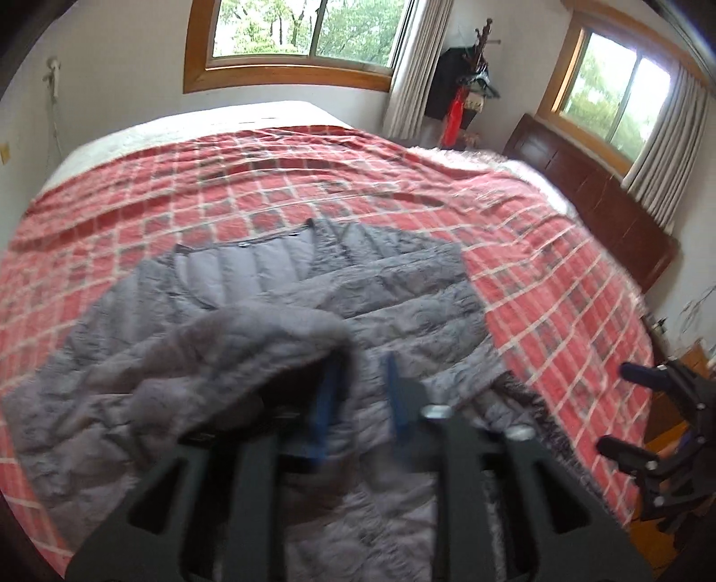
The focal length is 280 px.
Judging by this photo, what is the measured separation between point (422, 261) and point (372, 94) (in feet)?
6.70

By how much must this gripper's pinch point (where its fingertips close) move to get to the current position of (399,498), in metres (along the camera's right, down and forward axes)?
(0.029, 0.110, 0.024)

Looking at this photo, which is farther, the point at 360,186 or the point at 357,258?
the point at 360,186

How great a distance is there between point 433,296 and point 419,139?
7.640ft

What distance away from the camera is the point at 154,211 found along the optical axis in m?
0.32

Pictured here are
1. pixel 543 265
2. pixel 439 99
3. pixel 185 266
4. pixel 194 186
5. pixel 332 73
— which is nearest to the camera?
pixel 185 266

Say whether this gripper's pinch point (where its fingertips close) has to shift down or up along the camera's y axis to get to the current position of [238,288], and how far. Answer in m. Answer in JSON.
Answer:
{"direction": "up", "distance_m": 0.042}

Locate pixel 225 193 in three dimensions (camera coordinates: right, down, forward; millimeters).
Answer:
(-208, -158, 369)

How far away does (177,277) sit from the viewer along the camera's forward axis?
0.24m

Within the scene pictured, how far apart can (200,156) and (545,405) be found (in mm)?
687

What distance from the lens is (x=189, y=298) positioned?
231 millimetres

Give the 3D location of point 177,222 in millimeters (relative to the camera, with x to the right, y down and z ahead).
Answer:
(-253, -101, 310)

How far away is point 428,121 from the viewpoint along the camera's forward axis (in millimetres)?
2000

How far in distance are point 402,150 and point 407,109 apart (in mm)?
1535

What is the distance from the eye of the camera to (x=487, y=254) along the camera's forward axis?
1.313 feet

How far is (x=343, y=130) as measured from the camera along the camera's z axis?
63.7 centimetres

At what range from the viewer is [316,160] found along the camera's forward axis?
1.526 feet

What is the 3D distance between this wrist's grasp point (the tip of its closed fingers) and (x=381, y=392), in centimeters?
7.2

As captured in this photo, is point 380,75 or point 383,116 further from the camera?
point 383,116

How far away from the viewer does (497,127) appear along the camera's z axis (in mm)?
2079

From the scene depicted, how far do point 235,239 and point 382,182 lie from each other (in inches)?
11.56

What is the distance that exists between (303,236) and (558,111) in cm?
281.1

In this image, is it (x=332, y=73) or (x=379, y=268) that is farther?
(x=332, y=73)

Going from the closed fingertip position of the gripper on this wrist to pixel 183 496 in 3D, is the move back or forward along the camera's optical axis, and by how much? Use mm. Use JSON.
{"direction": "back", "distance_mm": 93}

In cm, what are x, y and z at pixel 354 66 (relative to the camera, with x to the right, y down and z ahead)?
(-3.8, -169.8, 151.1)

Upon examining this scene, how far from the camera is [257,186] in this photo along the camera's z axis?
396mm

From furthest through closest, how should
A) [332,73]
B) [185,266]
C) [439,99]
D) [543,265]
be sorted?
[439,99] → [332,73] → [543,265] → [185,266]
